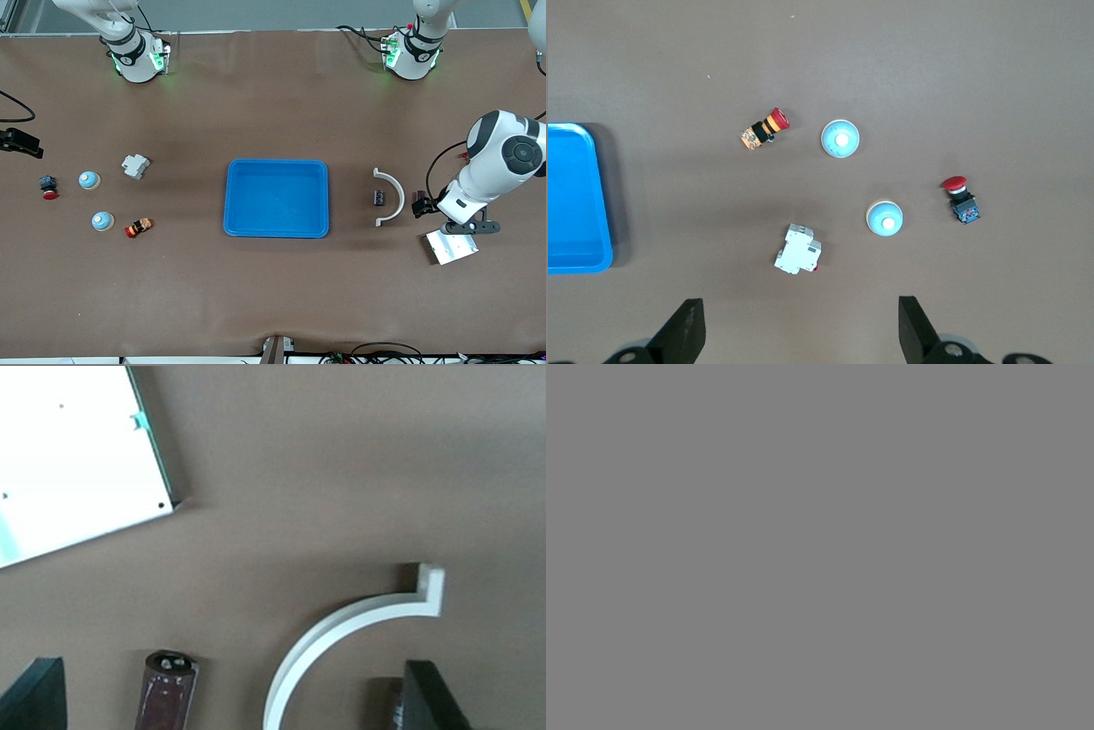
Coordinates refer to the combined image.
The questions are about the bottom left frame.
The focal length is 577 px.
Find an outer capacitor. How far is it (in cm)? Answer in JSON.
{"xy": [164, 710], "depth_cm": 31.4}
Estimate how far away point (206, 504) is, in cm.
32.7
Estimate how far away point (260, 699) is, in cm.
33.7
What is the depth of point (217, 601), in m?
0.332
